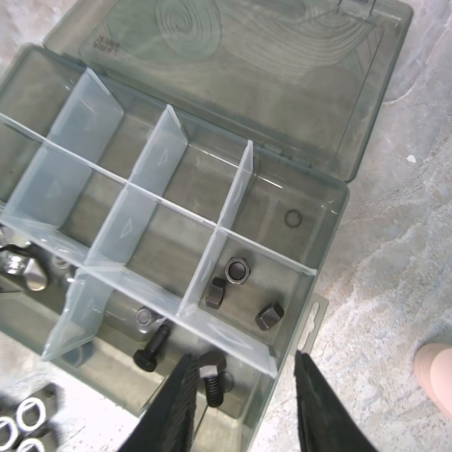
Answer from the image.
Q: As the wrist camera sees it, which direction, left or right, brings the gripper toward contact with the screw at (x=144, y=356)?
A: left
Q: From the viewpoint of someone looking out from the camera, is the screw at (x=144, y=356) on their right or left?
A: left
